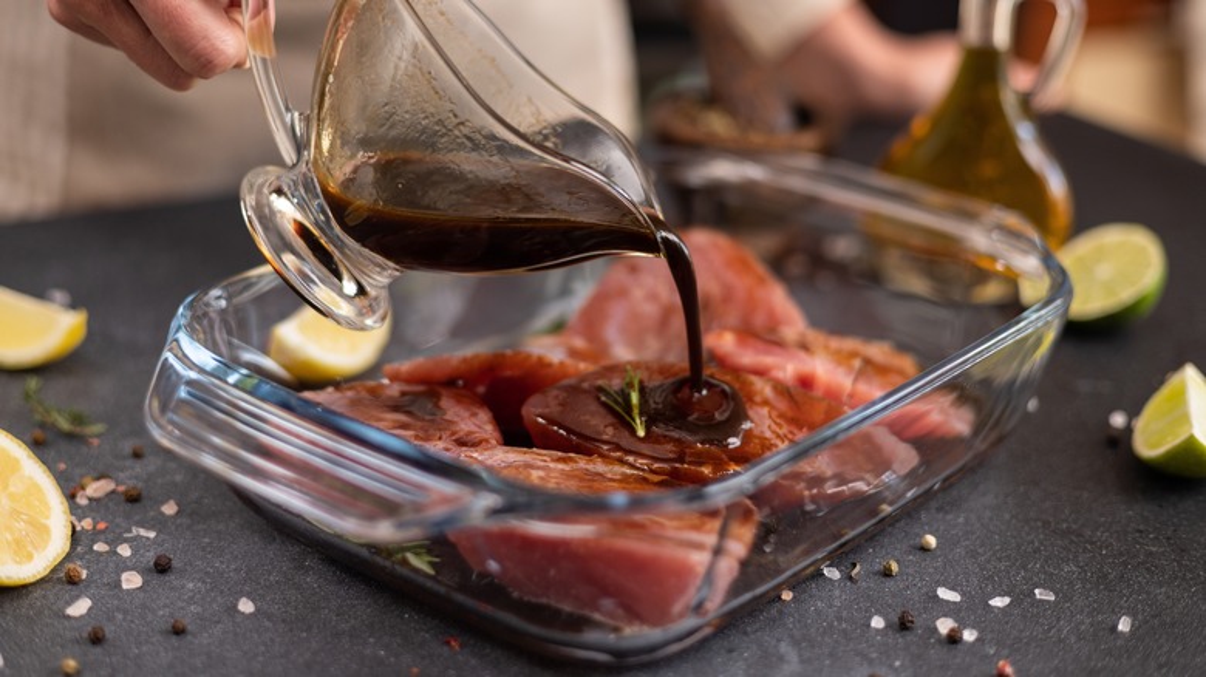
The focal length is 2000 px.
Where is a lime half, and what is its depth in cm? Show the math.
Pixel: (1114, 274)
Edges: (1073, 323), (1149, 229)
Apparent span = sqrt((1149 - 1073)^2 + (323 - 229)^2) = 121 px
True span: about 5.2 cm
Distance from the camera = focal length * true span / apparent span = 2000 * 5.2 / 121 = 86.0 cm
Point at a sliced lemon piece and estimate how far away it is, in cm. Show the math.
Pixel: (323, 347)
Edges: (268, 343), (384, 351)
Apparent span = sqrt((384 - 268)^2 + (351 - 343)^2) = 116 px
True span: about 4.4 cm
Distance from the camera = focal length * true span / apparent span = 2000 * 4.4 / 116 = 75.9 cm
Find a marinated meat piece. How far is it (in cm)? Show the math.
Pixel: (579, 543)
Edges: (313, 391), (721, 598)
Apparent span = sqrt((721 - 313)^2 + (598 - 391)^2) = 458 px
True span: about 13.8 cm
Distance from the camera = focal length * true span / apparent span = 2000 * 13.8 / 458 = 60.3 cm
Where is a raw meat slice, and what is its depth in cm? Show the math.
Pixel: (713, 461)
Edges: (524, 405), (914, 464)
Apparent span = sqrt((914 - 524)^2 + (464 - 405)^2) = 394 px
True span: about 13.0 cm
Distance from the camera = focal length * true span / apparent span = 2000 * 13.0 / 394 = 66.0 cm
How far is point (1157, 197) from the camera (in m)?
1.021
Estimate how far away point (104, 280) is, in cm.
88.2
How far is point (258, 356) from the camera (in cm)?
73.5
